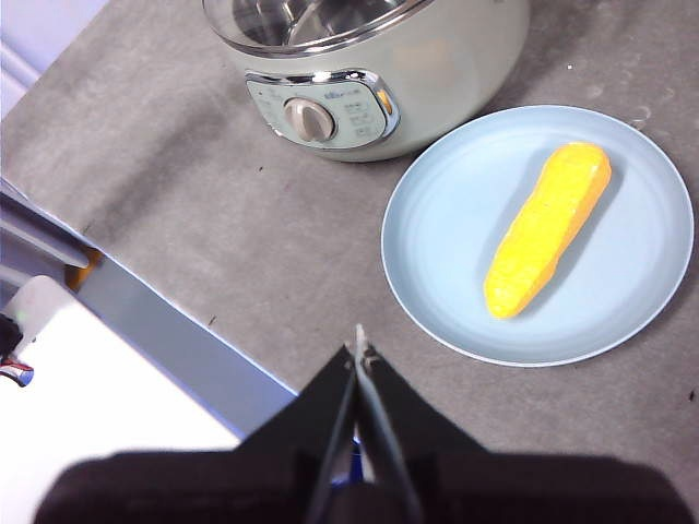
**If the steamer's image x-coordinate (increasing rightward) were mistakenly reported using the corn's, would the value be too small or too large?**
too large

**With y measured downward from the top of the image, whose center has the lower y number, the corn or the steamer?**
the steamer

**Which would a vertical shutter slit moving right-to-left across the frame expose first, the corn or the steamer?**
the corn

